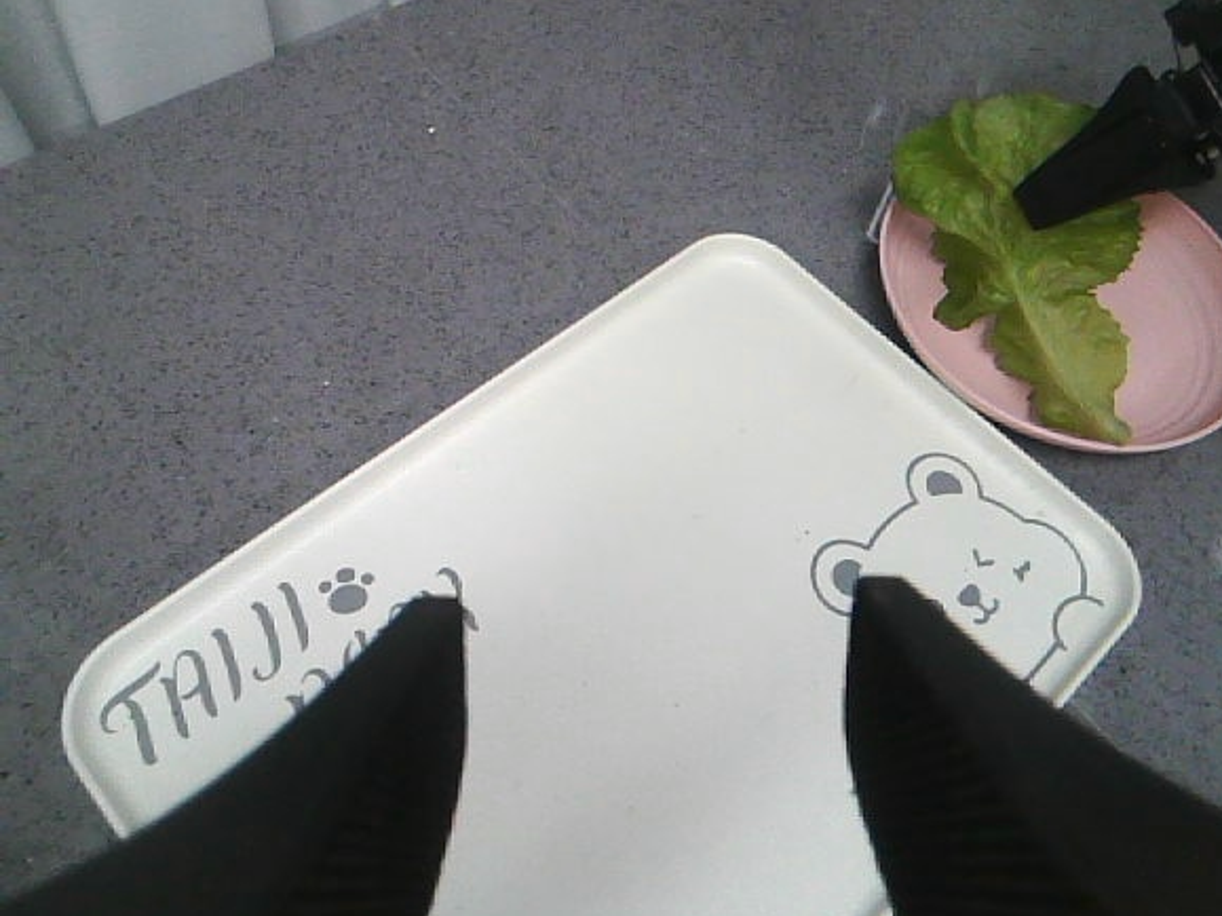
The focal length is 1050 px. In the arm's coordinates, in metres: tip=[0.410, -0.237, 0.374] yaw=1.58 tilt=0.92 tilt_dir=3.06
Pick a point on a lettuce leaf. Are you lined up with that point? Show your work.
Lettuce leaf: pixel (1028, 277)
Going straight down, the gripper lands at: (528, 909)
Offset right in the image ~ 0.224 m
Offset up in the image ~ 0.276 m
Image right, in the arm's axes = (cos(yaw), sin(yaw)) = (cos(1.58), sin(1.58)) = (-0.009, 1.000)
Image up, in the arm's axes = (-sin(yaw), cos(yaw)) = (-1.000, -0.009)
Move = offset right * image right + offset up * image up = 0.224 * (-0.009, 1.000) + 0.276 * (-1.000, -0.009) = (-0.278, 0.222) m
Target = tip + move = (0.410, -0.237) + (-0.278, 0.222) = (0.132, -0.015) m
Length of the move = sqrt((-0.278)**2 + 0.222**2) = 0.356 m
Lined up (within 0.02 m)? 0.356 >= 0.02, so no
